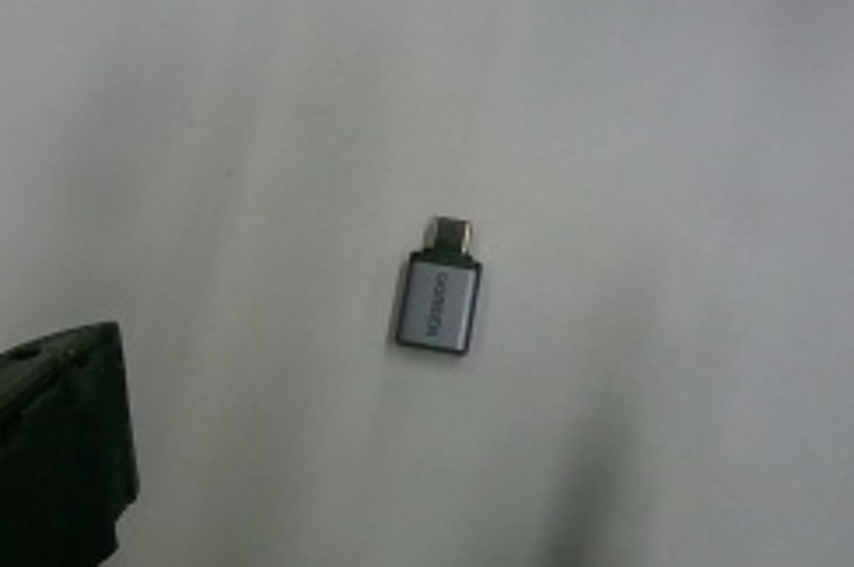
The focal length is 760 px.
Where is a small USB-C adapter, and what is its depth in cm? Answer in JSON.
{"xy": [442, 288], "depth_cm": 14.9}
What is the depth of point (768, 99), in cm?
16.1
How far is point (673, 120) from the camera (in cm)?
16.0
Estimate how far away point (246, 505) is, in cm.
14.8
